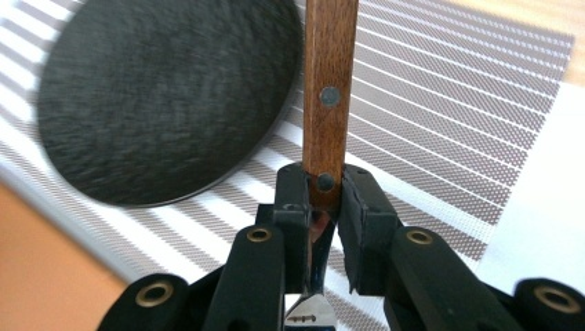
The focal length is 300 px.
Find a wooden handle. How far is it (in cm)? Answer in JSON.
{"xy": [319, 93], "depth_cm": 8.3}
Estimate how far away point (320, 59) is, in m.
0.079
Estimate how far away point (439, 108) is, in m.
0.196
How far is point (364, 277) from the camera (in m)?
0.077
